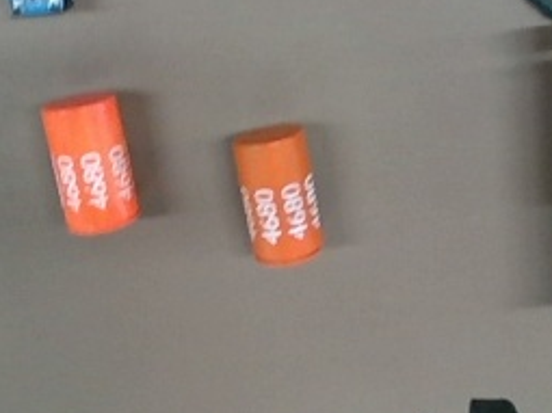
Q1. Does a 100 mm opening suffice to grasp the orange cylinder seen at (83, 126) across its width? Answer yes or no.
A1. yes

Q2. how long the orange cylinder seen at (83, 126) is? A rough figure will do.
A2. I'd guess 86 mm.

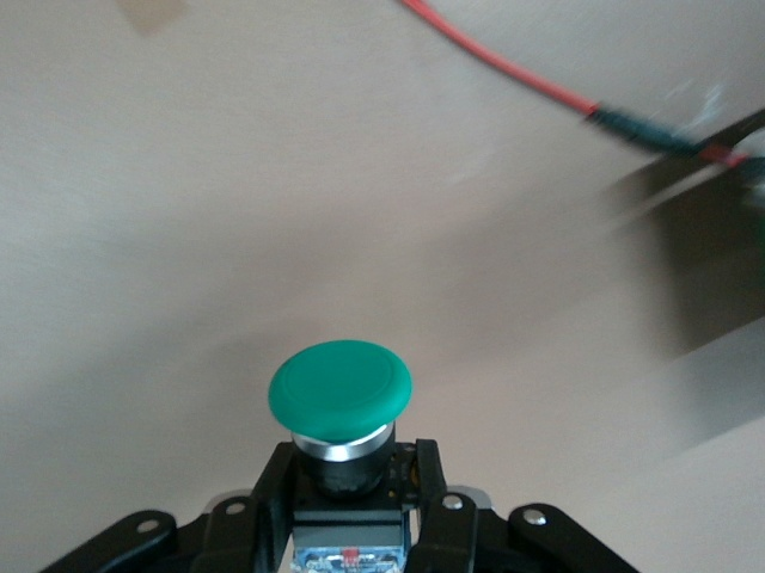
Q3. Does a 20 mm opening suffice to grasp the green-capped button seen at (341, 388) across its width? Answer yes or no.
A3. no

